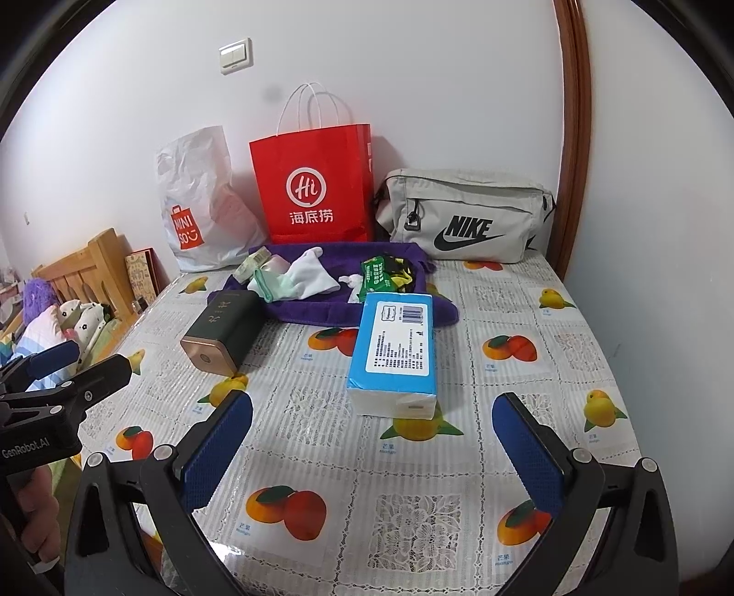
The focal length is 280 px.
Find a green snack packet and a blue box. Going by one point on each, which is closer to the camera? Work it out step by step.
Green snack packet: at (378, 280), depth ≈ 44.6 cm
Blue box: at (391, 381), depth ≈ 27.0 cm
Compare the depths: 27.0 < 44.6
Closer to the camera: blue box
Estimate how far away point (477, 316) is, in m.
0.423
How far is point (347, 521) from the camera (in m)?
0.207
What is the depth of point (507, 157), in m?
0.545
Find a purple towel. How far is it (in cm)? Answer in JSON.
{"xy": [340, 259], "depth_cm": 57.1}
